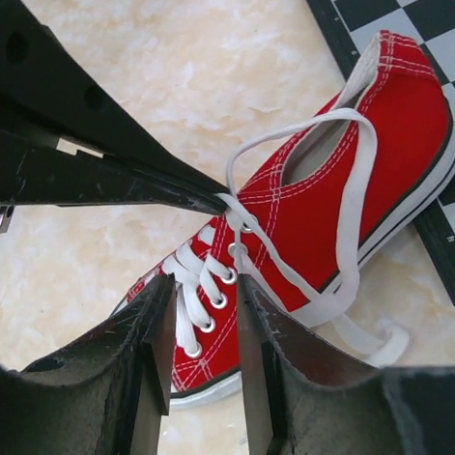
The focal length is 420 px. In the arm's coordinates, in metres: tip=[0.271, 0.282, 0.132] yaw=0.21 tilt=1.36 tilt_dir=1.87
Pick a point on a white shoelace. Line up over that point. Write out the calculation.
White shoelace: pixel (192, 270)
Going straight down, the gripper lands at: (285, 345)
Offset right in the picture ≈ -0.032 m
Offset up in the picture ≈ 0.030 m
Picture right, in the arm's axes = (cos(yaw), sin(yaw)) = (cos(0.21), sin(0.21)) = (0.978, 0.208)
Picture up, in the arm's axes = (-sin(yaw), cos(yaw)) = (-0.208, 0.978)
Move = offset right × picture right + offset up × picture up = -0.032 × (0.978, 0.208) + 0.030 × (-0.208, 0.978) = (-0.038, 0.023) m
Target = tip + move = (0.271, 0.282) + (-0.038, 0.023) = (0.233, 0.305) m
Length of the move = √((-0.038)² + 0.023²) = 0.044 m
Lined up to begin with (within 0.02 m)? 0.044 ≥ 0.02, so no
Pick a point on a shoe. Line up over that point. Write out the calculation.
Shoe: pixel (363, 165)
Going straight down, the gripper lands at: (285, 345)
Offset right in the picture ≈ 0.061 m
Offset up in the picture ≈ 0.064 m
Picture right, in the arm's axes = (cos(yaw), sin(yaw)) = (cos(0.21), sin(0.21)) = (0.978, 0.208)
Picture up, in the arm's axes = (-sin(yaw), cos(yaw)) = (-0.208, 0.978)
Move = offset right × picture right + offset up × picture up = 0.061 × (0.978, 0.208) + 0.064 × (-0.208, 0.978) = (0.046, 0.075) m
Target = tip + move = (0.271, 0.282) + (0.046, 0.075) = (0.317, 0.357) m
Length of the move = √(0.046² + 0.075²) = 0.088 m
Lined up to begin with (within 0.02 m)? 0.088 ≥ 0.02, so no
